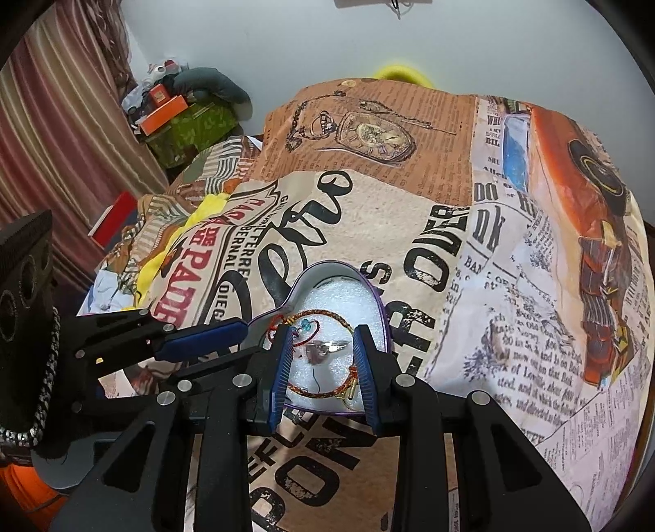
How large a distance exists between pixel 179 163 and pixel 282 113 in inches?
49.19

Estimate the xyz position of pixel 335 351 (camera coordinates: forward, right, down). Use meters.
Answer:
(0.151, 0.010, 0.050)

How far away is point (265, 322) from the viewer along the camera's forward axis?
16.7 centimetres

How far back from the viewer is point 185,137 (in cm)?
111.6

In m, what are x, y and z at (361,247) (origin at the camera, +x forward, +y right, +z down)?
(0.209, 0.035, -0.019)

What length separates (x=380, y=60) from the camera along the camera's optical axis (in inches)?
32.05

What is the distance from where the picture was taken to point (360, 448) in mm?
122

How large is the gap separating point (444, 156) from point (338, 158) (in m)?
0.17

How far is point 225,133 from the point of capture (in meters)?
1.35

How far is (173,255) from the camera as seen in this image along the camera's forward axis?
259 mm

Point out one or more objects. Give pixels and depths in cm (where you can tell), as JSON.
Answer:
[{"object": "heart-shaped tin box", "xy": [328, 268], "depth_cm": 17.0}, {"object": "stone", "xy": [328, 348], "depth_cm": 15.4}, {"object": "red-and-gold bangle", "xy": [324, 394]}, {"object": "green bag", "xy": [193, 122], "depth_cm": 111.6}]

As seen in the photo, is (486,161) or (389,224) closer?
(389,224)

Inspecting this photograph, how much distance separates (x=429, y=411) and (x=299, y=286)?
0.12 meters

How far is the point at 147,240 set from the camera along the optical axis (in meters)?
0.66

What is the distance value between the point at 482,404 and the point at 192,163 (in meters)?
1.16

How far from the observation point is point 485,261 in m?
0.19

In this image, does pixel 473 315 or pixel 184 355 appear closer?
pixel 184 355

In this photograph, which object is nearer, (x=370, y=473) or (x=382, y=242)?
(x=370, y=473)
